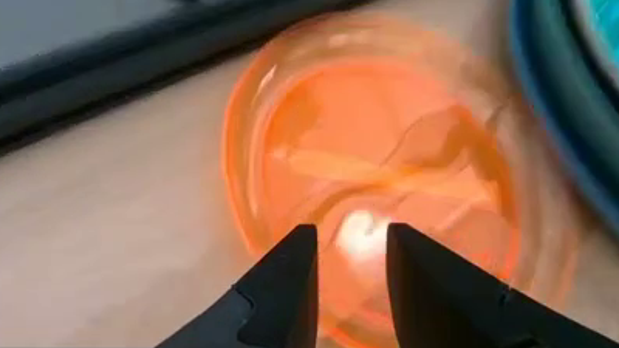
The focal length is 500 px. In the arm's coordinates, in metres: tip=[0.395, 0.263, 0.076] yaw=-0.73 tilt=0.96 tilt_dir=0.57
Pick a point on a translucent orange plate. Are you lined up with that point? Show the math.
Translucent orange plate: at (375, 192)
Spot straight below the gripper: (257, 333)
Offset right in the picture ≈ 0.047 m
Offset up in the picture ≈ 0.060 m
Picture right, in the arm's axes = (cos(yaw), sin(yaw)) = (cos(-0.73), sin(-0.73)) = (0.745, -0.667)
Picture up, in the arm's axes = (-sin(yaw), cos(yaw)) = (0.667, 0.745)
Move = offset right × picture right + offset up × picture up = 0.047 × (0.745, -0.667) + 0.060 × (0.667, 0.745) = (0.075, 0.013) m
Target = tip + move = (0.395, 0.263) + (0.075, 0.013) = (0.470, 0.276) m
Length of the move = √(0.075² + 0.013²) = 0.076 m
Lined up (within 0.02 m)? 0.076 ≥ 0.02, so no
